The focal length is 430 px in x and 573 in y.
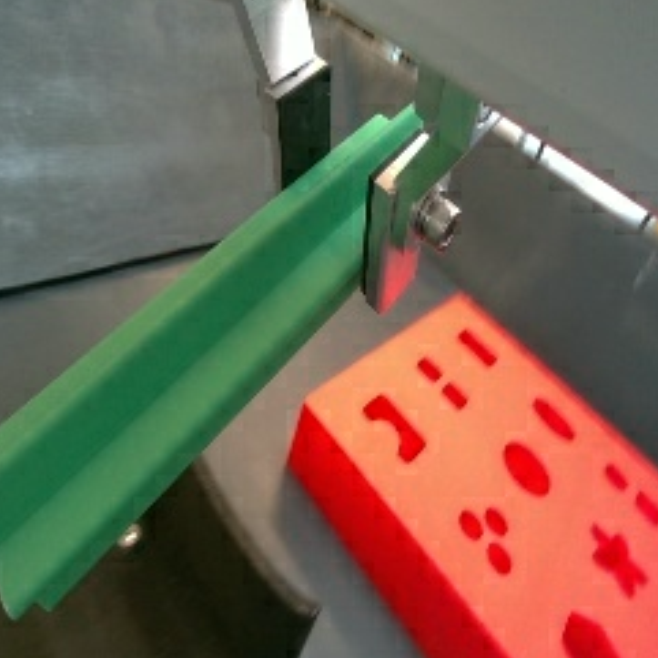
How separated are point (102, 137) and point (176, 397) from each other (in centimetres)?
33.3

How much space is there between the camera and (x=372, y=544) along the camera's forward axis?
26.2 cm

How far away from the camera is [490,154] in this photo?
0.517 metres

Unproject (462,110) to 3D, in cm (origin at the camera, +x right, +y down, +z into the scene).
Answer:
(3.3, -4.1, 10.5)

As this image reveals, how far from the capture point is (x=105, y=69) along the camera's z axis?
1.234ft

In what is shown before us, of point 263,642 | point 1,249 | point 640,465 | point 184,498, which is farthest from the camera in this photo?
point 640,465

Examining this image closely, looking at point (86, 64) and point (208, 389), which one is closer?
point (208, 389)

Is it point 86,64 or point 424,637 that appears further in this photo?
point 86,64

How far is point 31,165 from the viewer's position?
32.9 cm

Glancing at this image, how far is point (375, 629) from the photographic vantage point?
9.99 inches

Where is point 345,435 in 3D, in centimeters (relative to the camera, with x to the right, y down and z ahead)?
(1.0, 5.0, 26.9)

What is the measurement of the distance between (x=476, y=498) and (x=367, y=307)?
22.0 centimetres

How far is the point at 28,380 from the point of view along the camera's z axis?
10.96 inches

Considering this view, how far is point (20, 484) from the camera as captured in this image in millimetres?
94

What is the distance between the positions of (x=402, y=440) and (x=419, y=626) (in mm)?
87

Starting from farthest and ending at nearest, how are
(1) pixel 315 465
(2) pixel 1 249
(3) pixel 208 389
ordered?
(2) pixel 1 249
(1) pixel 315 465
(3) pixel 208 389

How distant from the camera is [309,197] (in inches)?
5.06

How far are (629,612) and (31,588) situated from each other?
305 millimetres

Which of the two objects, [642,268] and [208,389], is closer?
[208,389]

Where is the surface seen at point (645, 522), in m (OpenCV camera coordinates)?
(0.230, 0.106, 0.311)

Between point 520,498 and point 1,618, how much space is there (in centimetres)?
29.1

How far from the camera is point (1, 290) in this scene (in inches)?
12.26

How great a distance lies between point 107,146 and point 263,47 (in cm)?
31.0
